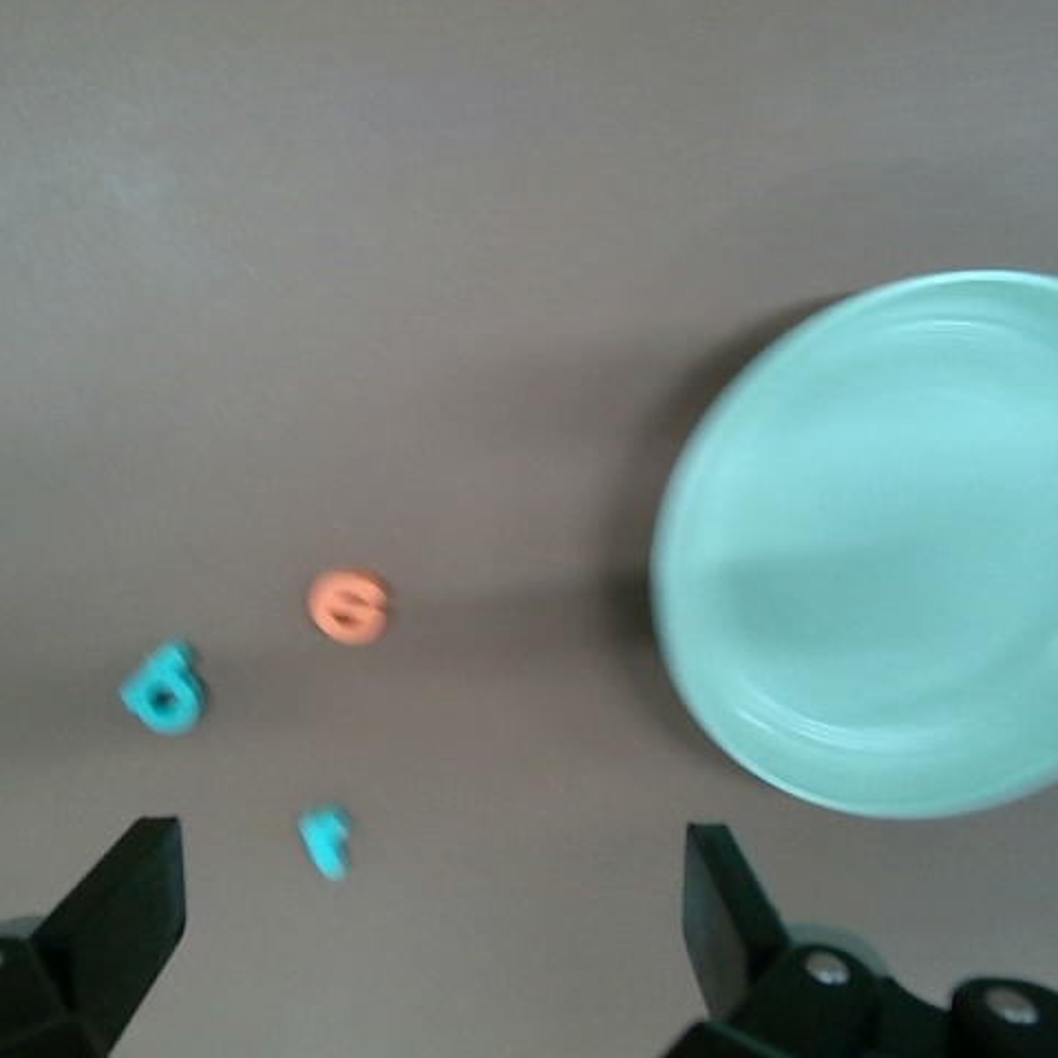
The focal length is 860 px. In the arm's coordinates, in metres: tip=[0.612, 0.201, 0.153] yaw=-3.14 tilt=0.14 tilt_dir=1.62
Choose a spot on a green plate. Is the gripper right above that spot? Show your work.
Green plate: pixel (926, 577)
Where the gripper would land: (461, 583)
Error right in the picture ~ 0.173 m
Error up in the picture ~ 0.001 m
Picture right, in the arm's axes = (cos(yaw), sin(yaw)) = (cos(-3.14), sin(-3.14)) = (-1.000, -0.002)
Picture up, in the arm's axes = (-sin(yaw), cos(yaw)) = (0.002, -1.000)
Move = error right * picture right + error up * picture up = 0.173 * (-1.000, -0.002) + 0.001 * (0.002, -1.000) = (-0.173, -0.001) m
Target = tip + move = (0.612, 0.201) + (-0.173, -0.001) = (0.439, 0.200) m
Length of the move = sqrt((-0.173)**2 + (-0.001)**2) = 0.173 m
Lined up (within 0.02 m)? 0.173 >= 0.02, so no
